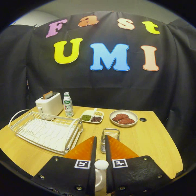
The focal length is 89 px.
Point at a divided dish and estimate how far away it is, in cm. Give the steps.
Location: (88, 112)
Opposite edges: (81, 114), (103, 116)
Apparent size = √((103 − 81)² + (116 − 114)²) = 22 px
Physical size ≈ 16.3 cm
Depth = focal length × physical size ÷ apparent size = 89 × 16.3 ÷ 22 = 65.9 cm
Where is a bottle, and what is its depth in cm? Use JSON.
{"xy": [67, 104], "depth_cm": 58.2}
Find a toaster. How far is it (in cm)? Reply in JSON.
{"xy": [50, 104], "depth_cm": 52.9}
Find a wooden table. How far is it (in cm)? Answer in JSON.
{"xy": [148, 141], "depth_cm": 38.4}
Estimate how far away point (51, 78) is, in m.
0.774
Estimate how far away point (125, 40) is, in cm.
60.5
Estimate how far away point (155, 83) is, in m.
0.719
